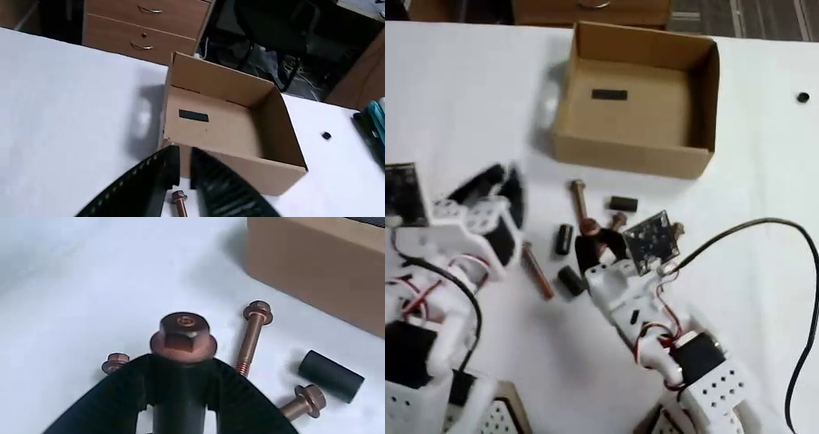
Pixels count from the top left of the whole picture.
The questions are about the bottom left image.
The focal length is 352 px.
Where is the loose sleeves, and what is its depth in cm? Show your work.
Pixel: (331, 375)
Endpoints: (323, 388), (337, 363)
Span in pixels = sqrt((337 - 323)^2 + (388 - 363)^2) = 29 px
Real span ≈ 1.6 cm
Depth = focal length * real span / span in pixels = 352 * 1.6 / 29 = 19.4 cm
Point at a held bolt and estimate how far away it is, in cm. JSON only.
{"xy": [183, 336], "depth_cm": 11.0}
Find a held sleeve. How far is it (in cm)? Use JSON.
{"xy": [178, 406], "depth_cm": 11.8}
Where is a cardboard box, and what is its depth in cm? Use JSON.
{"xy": [311, 261], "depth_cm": 22.7}
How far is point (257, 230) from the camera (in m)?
0.238
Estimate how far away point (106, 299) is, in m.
0.280
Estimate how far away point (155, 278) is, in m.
0.291
